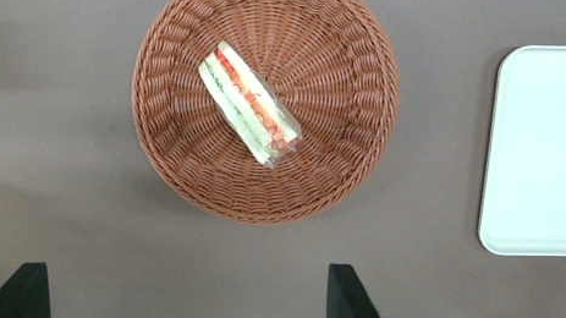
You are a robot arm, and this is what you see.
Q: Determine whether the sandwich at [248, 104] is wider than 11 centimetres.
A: No
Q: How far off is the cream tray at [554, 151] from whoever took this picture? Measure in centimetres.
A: 58.0
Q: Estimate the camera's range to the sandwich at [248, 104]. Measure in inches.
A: 19.2
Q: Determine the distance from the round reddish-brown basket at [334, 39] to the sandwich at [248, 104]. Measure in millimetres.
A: 143
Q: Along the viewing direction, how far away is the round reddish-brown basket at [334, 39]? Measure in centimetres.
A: 55.0
